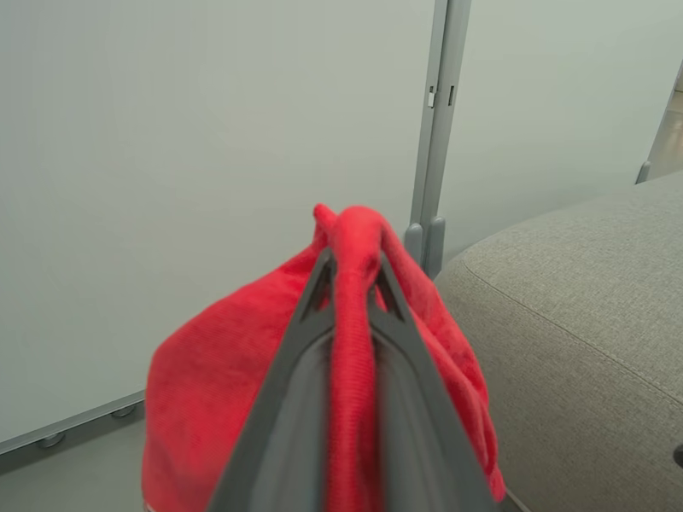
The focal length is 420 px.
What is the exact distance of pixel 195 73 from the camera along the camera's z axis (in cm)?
49.0

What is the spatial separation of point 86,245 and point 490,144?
2.460 ft

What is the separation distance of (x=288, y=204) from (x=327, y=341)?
586mm

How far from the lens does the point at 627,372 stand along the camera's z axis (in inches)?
14.95

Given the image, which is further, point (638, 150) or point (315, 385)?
point (638, 150)

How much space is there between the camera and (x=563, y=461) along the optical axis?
0.42 m

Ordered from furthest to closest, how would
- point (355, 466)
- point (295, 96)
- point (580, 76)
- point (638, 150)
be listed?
point (638, 150)
point (580, 76)
point (295, 96)
point (355, 466)

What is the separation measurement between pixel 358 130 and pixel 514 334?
1.269 feet

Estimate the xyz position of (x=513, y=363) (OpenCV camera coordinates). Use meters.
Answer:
(0.186, 0.116, 0.453)

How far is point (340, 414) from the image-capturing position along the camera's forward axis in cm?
7.0

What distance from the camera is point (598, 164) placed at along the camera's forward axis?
3.794 ft

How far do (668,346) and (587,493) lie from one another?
160 mm

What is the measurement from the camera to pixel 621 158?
1.21 metres

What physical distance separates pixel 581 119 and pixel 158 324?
1.04 m

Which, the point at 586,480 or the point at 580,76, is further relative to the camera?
the point at 580,76

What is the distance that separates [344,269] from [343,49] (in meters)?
0.58

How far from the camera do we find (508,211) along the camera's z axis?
100.7 cm

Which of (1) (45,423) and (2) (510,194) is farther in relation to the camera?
(2) (510,194)

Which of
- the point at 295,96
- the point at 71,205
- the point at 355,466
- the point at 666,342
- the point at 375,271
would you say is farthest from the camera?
the point at 295,96

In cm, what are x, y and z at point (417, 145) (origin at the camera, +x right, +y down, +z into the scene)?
(14.1, -20.2, 75.2)

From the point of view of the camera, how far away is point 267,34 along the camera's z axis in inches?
20.29

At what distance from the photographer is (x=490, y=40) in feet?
2.40

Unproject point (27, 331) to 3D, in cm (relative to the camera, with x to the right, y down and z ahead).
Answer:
(-39.1, 9.5, 51.4)
